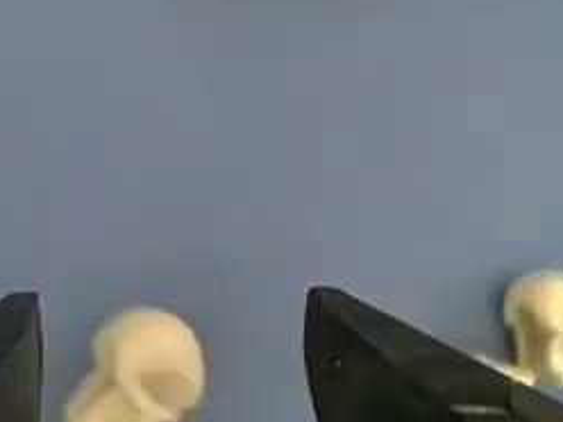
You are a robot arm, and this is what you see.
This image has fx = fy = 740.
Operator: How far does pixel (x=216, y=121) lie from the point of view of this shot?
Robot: 157 millimeters
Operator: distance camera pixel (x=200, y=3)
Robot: 157 millimeters
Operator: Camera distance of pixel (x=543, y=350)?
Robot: 175 millimeters
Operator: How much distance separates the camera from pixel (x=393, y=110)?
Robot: 173 millimeters
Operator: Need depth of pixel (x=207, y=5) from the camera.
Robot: 158 millimeters
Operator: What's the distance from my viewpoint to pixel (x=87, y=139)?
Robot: 147 millimeters
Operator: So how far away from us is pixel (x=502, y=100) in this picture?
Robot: 184 millimeters
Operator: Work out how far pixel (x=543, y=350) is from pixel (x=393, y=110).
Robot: 61 millimeters
